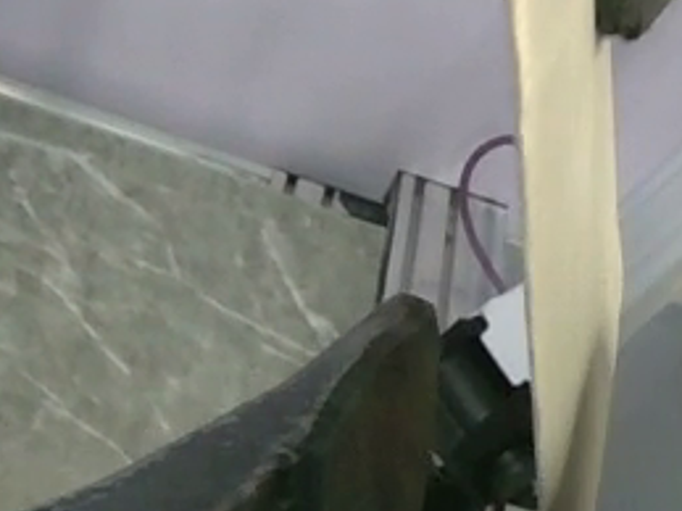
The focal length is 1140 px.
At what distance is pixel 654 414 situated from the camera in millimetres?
829

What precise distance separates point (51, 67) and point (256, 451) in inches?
32.59

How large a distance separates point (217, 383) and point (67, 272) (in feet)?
0.38

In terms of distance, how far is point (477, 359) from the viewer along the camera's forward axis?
60.6 cm

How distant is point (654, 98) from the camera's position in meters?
0.82

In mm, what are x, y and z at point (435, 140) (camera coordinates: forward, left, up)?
(888, -76, 89)

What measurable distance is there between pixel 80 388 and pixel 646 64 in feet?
1.42

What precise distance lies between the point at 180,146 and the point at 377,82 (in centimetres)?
14.8

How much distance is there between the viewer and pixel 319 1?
81.4 cm

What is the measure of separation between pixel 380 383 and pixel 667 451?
744 millimetres

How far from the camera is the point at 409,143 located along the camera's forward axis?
89.4cm

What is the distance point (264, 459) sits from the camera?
95mm

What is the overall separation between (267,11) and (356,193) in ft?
0.56

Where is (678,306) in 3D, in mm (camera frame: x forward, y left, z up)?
(915, -279, -44)

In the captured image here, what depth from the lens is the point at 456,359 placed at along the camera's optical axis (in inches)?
24.06

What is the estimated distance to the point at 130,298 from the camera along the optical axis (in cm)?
75.6

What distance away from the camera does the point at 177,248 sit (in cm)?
79.3

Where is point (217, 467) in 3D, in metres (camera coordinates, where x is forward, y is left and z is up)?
(0.094, 0.009, -0.016)
